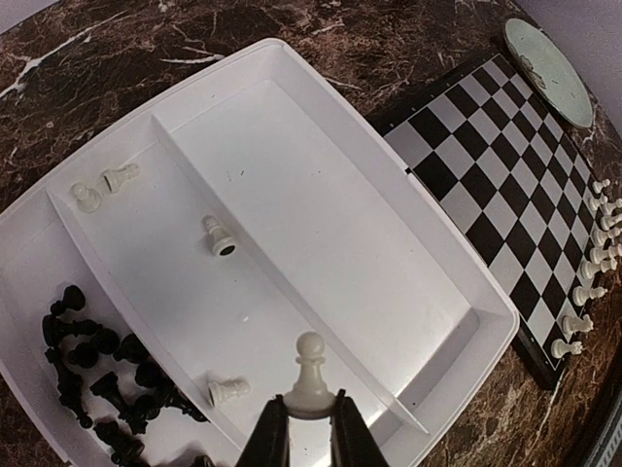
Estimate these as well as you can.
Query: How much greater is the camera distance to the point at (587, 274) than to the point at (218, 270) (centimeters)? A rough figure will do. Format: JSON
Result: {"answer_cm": 5}
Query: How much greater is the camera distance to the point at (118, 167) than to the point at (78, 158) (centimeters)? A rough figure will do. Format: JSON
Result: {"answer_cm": 3}
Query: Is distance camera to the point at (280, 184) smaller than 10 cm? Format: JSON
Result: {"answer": false}
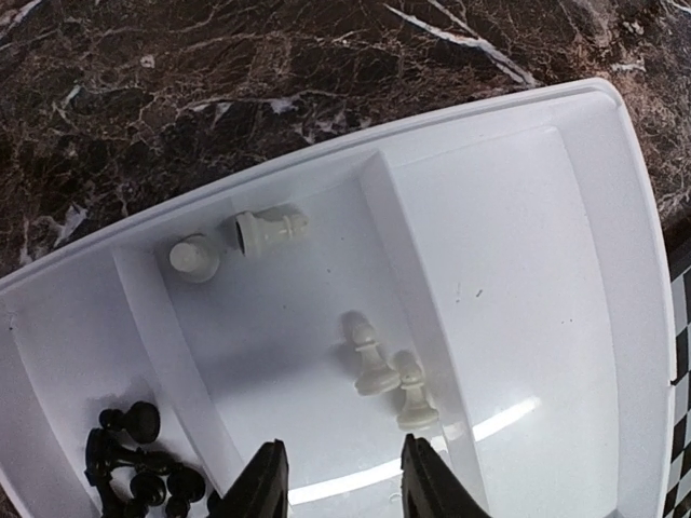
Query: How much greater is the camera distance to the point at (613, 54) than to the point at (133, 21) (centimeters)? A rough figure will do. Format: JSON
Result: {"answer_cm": 3}
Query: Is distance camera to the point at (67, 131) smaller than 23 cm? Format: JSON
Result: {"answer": true}
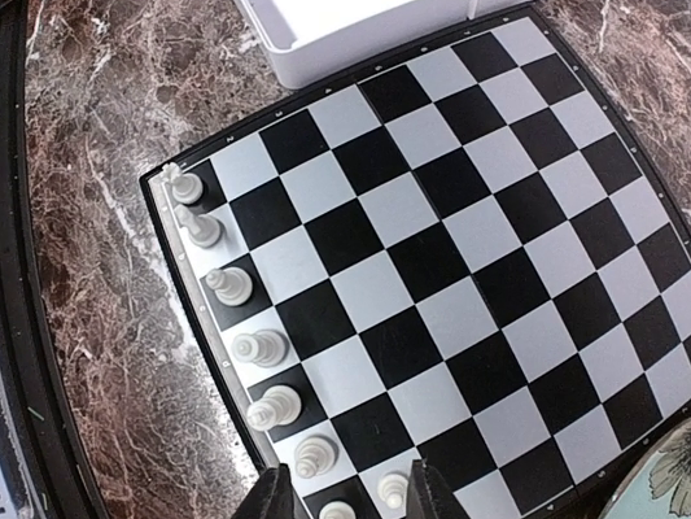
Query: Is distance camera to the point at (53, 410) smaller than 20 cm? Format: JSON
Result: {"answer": false}
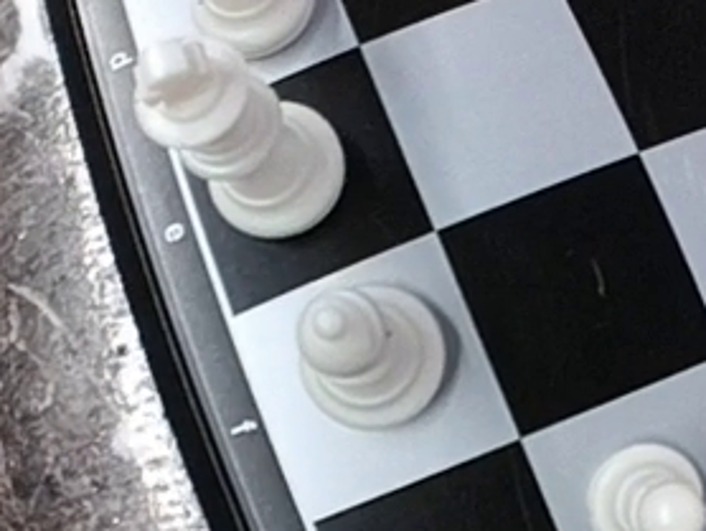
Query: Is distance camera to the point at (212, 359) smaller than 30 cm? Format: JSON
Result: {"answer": true}
